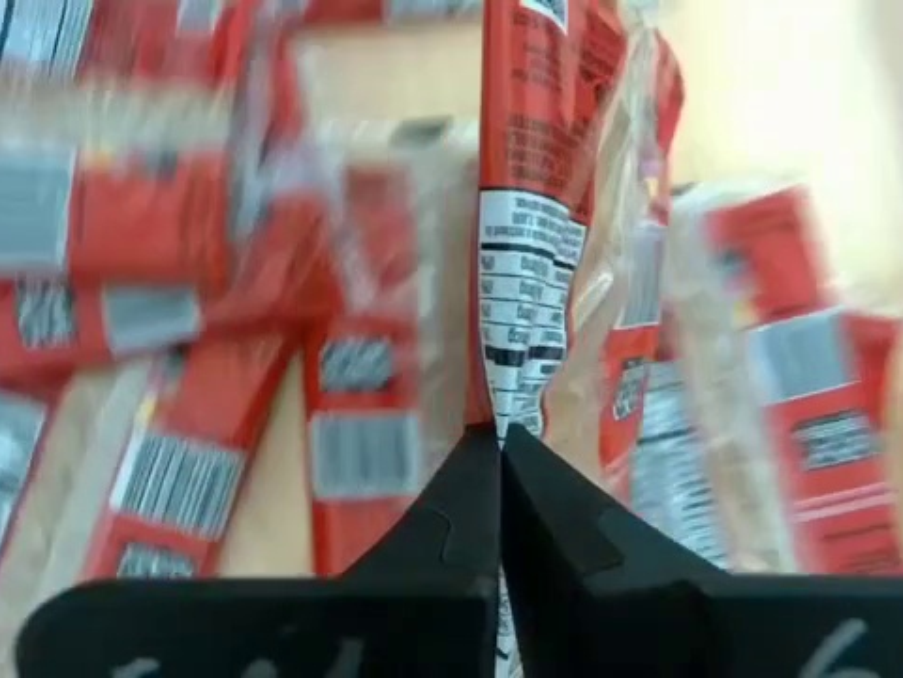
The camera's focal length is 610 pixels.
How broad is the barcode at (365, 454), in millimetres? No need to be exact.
37 mm.

